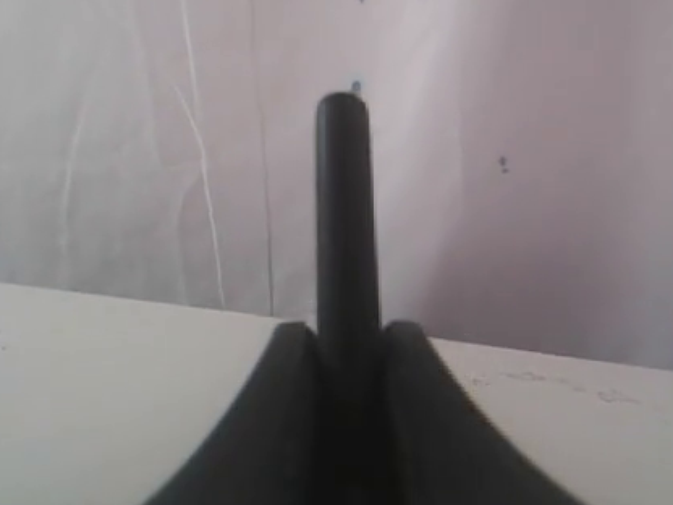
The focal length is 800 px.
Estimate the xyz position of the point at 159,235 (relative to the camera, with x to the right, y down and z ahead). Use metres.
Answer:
(-0.155, -0.015, 0.699)

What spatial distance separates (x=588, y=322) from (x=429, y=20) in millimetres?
242

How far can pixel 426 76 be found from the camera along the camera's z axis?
548 millimetres

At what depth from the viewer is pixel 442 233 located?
58.1 centimetres

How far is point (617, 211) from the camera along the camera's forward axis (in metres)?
0.54

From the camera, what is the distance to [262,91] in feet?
2.00

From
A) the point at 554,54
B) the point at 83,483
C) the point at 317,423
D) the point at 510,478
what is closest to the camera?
the point at 510,478

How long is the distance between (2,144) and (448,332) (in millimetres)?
430

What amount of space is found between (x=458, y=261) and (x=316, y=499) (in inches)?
19.46

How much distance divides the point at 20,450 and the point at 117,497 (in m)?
0.07

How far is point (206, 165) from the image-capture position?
2.148 ft

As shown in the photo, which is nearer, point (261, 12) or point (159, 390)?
point (159, 390)

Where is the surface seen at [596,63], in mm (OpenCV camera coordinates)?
(166, -121, 504)

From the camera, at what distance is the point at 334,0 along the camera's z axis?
56.0 centimetres

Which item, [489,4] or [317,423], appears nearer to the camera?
[317,423]

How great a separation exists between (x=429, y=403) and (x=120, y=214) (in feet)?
2.12

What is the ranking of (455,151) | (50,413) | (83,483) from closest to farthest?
1. (83,483)
2. (50,413)
3. (455,151)

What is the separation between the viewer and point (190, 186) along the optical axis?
0.67m

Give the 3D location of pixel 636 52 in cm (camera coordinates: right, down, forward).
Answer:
(18.8, -12.5, 49.4)

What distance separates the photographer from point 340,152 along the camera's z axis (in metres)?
0.11

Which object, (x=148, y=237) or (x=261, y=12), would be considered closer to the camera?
(x=261, y=12)

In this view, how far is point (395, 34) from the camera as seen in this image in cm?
54.9

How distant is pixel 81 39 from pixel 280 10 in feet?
0.59
